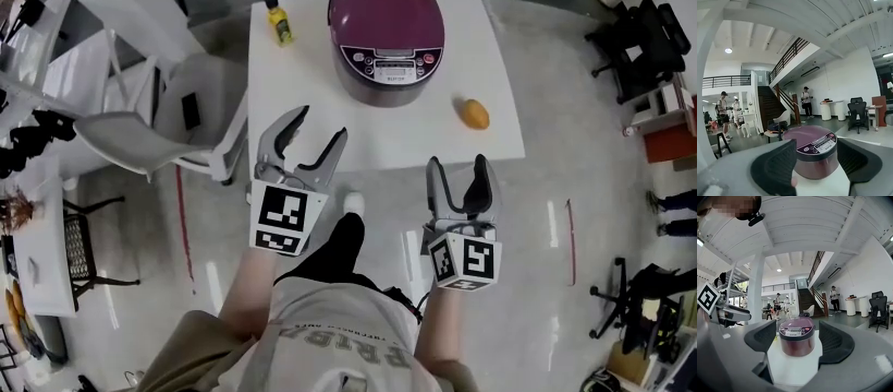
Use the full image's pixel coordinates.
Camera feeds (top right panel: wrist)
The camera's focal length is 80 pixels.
distance camera the cooker located at (815, 152)
[A] 0.24 metres [B] 0.39 metres
-> A
What distance is there between pixel (812, 114) and the cooker located at (815, 152)?
[A] 4.08 metres [B] 6.33 metres [C] 9.84 metres
-> A
distance from pixel (833, 62) to pixel (853, 130)?
[A] 4.50 metres [B] 2.76 metres
-> B
I want to know how far pixel (812, 114) is from the camera.
[A] 4.16 metres [B] 1.98 metres
-> A
camera-to-pixel (752, 132) minus camera-to-pixel (855, 92)?
[A] 0.67 metres [B] 0.47 metres [C] 1.37 metres [D] 0.96 metres
-> A
What depth does the camera see pixel (853, 130) at?
[A] 1.06 metres [B] 3.40 metres [C] 1.89 metres
-> C
